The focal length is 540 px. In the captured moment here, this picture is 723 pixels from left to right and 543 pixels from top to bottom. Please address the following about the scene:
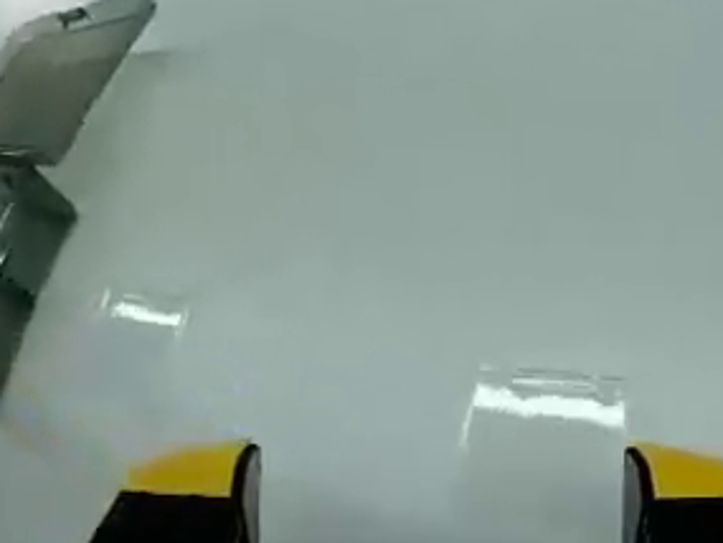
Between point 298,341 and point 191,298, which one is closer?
point 298,341

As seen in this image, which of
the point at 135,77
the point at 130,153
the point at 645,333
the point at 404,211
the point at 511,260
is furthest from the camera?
the point at 135,77

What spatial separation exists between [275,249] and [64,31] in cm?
24.8

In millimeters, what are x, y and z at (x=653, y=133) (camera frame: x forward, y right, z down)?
(179, 112, -52)

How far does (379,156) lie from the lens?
0.697 ft

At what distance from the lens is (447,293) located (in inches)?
6.99

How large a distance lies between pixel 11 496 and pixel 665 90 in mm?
340

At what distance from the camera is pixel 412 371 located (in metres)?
0.169

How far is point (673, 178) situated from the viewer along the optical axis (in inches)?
6.63

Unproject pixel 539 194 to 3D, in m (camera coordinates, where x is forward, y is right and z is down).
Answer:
(0.183, 0.063, -0.027)

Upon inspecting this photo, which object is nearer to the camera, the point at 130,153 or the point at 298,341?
the point at 298,341

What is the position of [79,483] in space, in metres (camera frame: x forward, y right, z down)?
(0.186, -0.117, 0.089)

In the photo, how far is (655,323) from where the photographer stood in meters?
0.150

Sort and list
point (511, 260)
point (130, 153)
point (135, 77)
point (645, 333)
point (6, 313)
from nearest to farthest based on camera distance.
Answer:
point (645, 333) < point (511, 260) < point (6, 313) < point (130, 153) < point (135, 77)

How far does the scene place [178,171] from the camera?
0.246 m

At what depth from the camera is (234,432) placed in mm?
177

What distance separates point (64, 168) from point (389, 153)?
203 mm

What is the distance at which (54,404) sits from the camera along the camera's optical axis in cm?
20.7

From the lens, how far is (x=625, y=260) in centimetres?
16.2

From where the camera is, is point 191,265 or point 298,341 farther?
point 191,265

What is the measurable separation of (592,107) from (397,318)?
0.374ft

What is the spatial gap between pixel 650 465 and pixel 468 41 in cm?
20.3

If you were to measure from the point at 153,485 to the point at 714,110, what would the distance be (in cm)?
22.4
